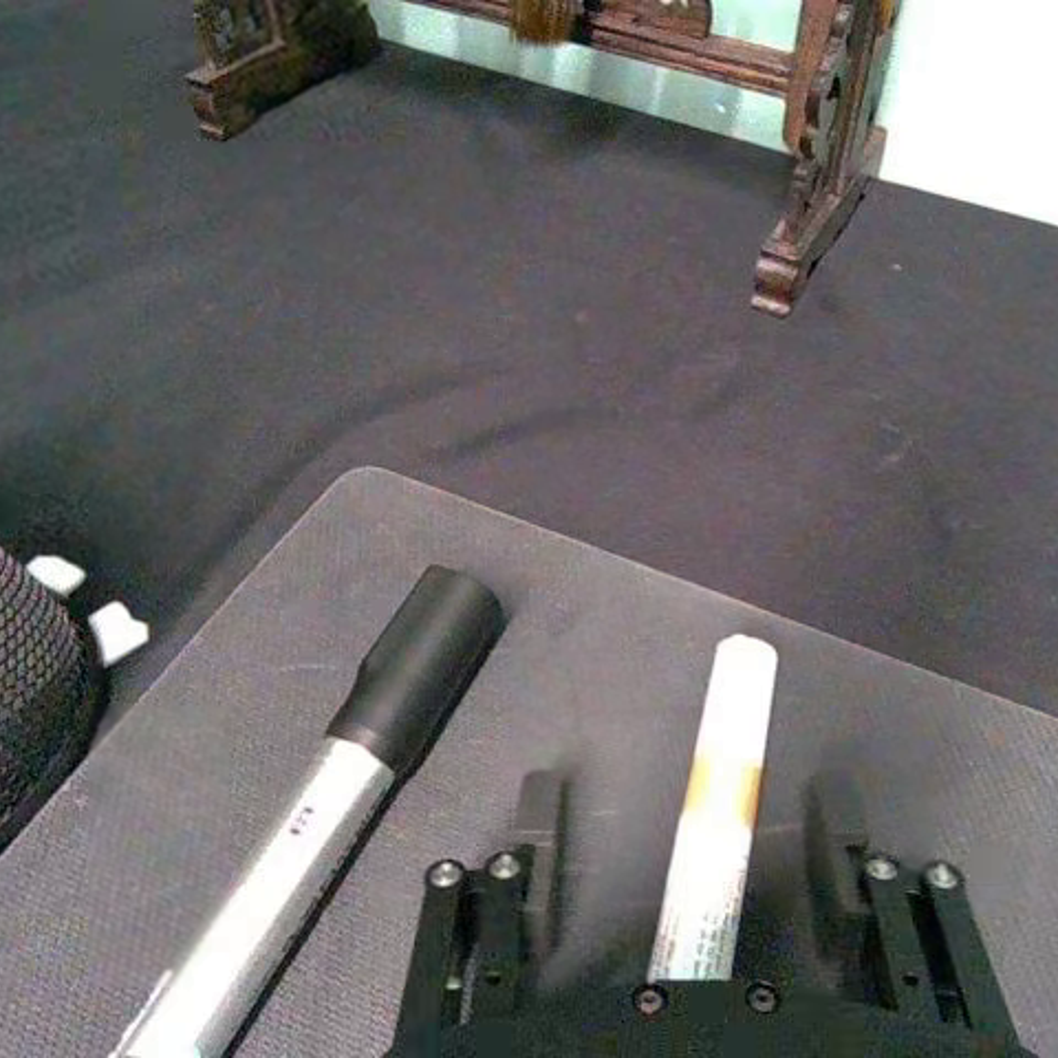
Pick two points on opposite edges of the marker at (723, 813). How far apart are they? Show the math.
Actual size ≈ 1.5 cm
Edge pixels: (682, 805), (756, 820)
Size in pixels = √((756 - 682)² + (820 - 805)²) = 76 px
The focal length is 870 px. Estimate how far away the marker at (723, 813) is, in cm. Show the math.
Depth = focal length · actual size / size in pixels = 870 · 1.5 / 76 = 17.2 cm
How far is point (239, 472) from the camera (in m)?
0.24
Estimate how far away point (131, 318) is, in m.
0.29
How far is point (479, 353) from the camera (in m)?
0.28
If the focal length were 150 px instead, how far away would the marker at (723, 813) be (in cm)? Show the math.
Depth = focal length · actual size / size in pixels = 150 · 1.5 / 76 = 3.0 cm
